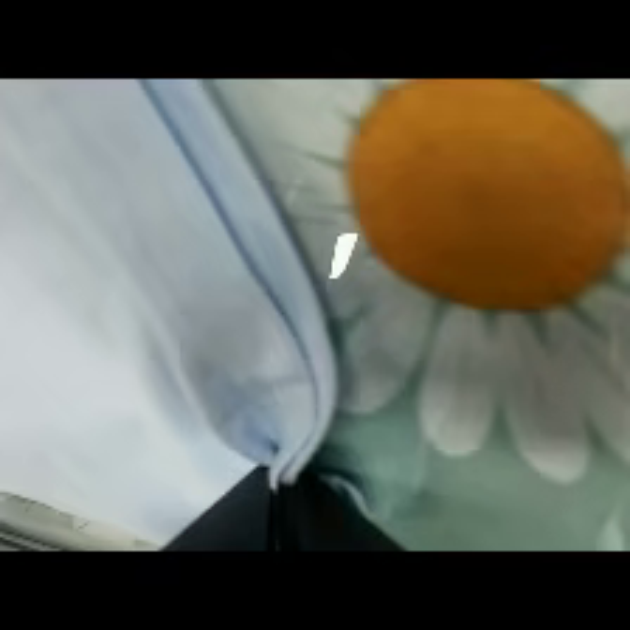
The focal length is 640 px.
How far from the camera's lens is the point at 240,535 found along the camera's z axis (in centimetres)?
13.8
